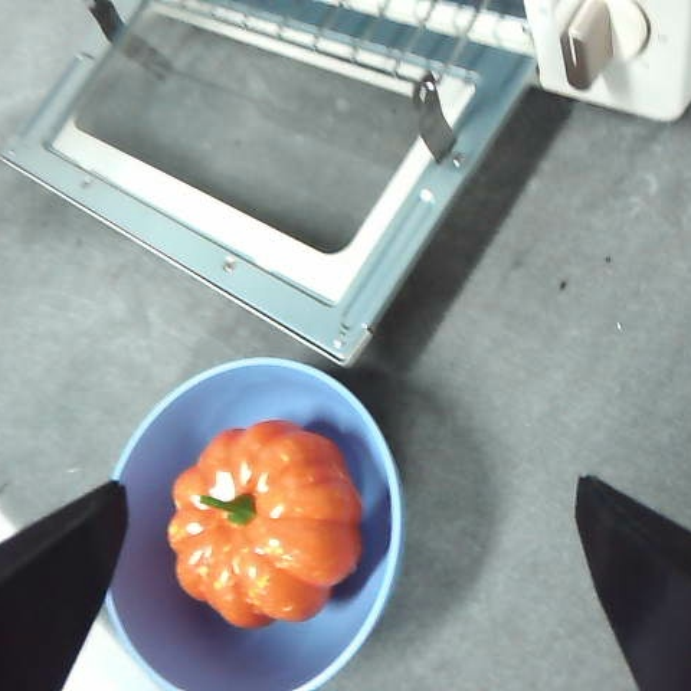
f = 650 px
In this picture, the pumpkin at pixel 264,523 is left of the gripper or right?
Left.

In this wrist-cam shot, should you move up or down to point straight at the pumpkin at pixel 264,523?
Down.

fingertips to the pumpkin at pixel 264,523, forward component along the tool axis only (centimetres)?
10.4 centimetres.

